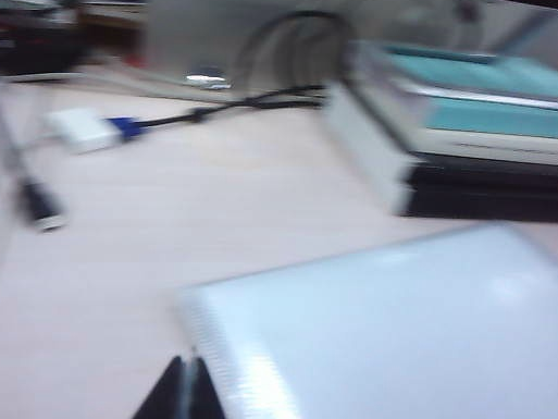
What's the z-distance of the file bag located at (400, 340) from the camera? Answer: around 318 mm
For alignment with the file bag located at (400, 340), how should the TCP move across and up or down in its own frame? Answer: right 114 mm, down 166 mm
